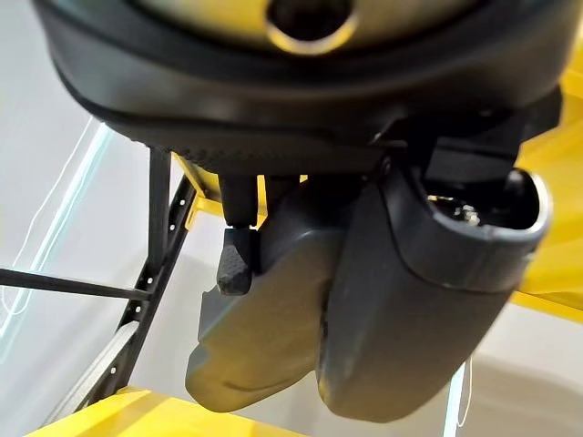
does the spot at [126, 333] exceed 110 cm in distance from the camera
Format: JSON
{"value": false}
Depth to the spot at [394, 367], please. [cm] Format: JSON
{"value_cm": 7.7}
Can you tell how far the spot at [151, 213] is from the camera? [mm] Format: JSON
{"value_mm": 500}
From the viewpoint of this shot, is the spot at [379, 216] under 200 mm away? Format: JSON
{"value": true}
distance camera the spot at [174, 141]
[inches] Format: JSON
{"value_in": 2.4}
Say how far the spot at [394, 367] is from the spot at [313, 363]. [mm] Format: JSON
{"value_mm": 72}
